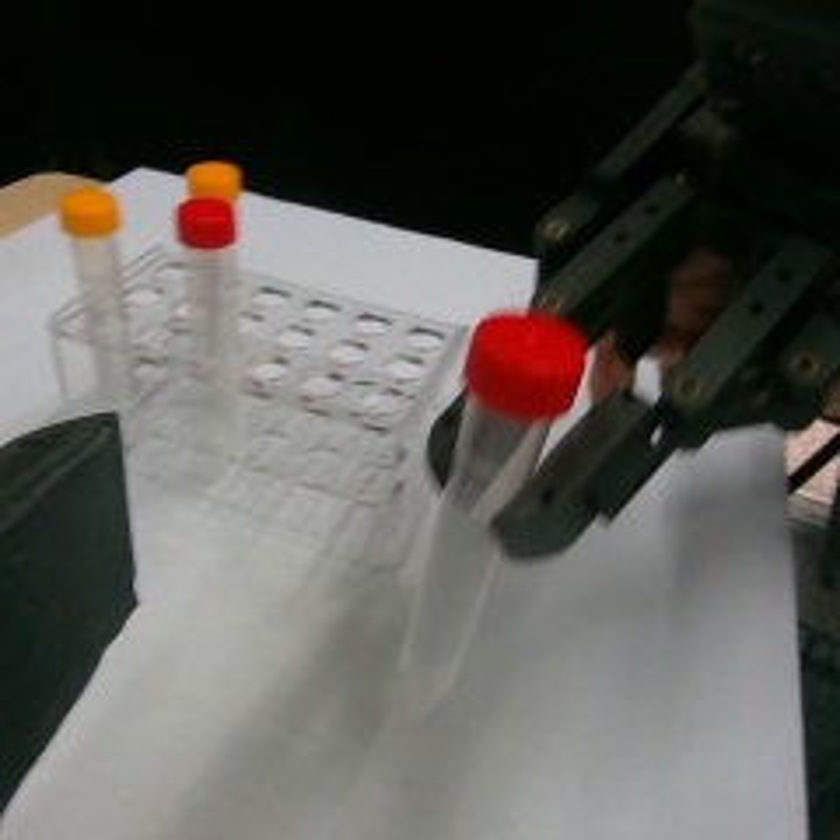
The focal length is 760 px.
**Question:** With one ping from a sonar on the camera, would it pick up the echo off the orange cap at column 89, row 204 before the one off the red cap at column 526, row 351?
**Answer:** no

**Question:** A gripper sweeps horizontally across the image from the right edge to the left edge. Which does it pass first, the red cap at column 526, row 351 or the orange cap at column 89, row 204?
**Answer:** the red cap

**Question:** Would the lens need a longer focus distance for the red cap at column 526, row 351 than for the orange cap at column 89, row 204?
**Answer:** no

**Question:** Suppose a coordinate system puts the orange cap at column 89, row 204 at a higher x than the red cap at column 526, row 351. Toward which image side, left or right, does x increase?
**Answer:** left

